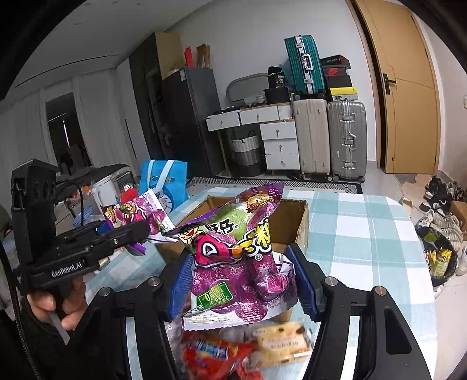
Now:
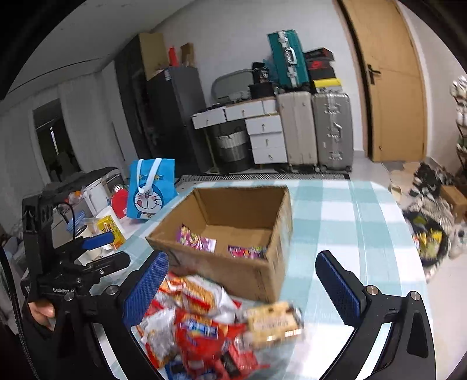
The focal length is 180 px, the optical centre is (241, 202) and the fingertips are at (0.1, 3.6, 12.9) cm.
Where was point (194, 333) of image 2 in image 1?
[204, 354]
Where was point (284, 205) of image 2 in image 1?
[303, 221]
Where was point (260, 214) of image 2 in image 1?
[276, 228]
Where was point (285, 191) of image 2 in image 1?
[305, 206]
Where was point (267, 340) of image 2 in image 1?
[275, 360]
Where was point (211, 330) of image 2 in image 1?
[220, 351]
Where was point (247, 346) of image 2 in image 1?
[254, 365]
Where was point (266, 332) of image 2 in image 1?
[275, 352]
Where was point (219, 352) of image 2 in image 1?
[228, 372]
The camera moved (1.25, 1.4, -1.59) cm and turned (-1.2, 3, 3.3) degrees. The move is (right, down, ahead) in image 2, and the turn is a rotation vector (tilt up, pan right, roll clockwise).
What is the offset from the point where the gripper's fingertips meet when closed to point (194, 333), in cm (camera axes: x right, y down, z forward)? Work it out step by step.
Same point in image 1: (204, 354)
Lens distortion: too large to triangulate
Depth by eye ~ 15.7 cm
Right of the camera ~ -5.3 cm
Down from the camera ~ 14.7 cm
From the fingertips = (right, down, depth) - fingertips = (-5.3, 14.7, 15.7) - (0.1, 3.6, 12.9) = (-5.4, 11.1, 2.8) cm
Between the fingers? no
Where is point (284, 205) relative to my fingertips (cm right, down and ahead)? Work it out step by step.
Same point in image 1: (303, 221)
Lens distortion: small
With the camera's turn undone = (303, 221) rotated by (1.2, -3, -3.3) degrees = (293, 214)
Shift in x = 293 - 284 = 9 px, too small to triangulate
Depth by eye ~ 27.6 cm
Right of the camera = (x - centre x) * depth / focal length = (284 - 241) * 27.6 / 180 = 6.6 cm
Down from the camera = (y - centre y) * depth / focal length = (205 - 202) * 27.6 / 180 = 0.5 cm
From the fingertips = (right, down, depth) - fingertips = (6.6, 0.5, 27.6) - (0.1, 3.6, 12.9) = (6.5, -3.1, 14.7) cm
Between the fingers? no
